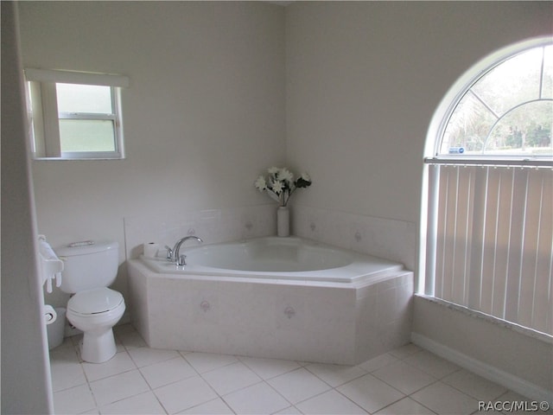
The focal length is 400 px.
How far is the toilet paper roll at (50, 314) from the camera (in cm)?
129.9
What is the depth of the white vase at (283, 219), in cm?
386.7
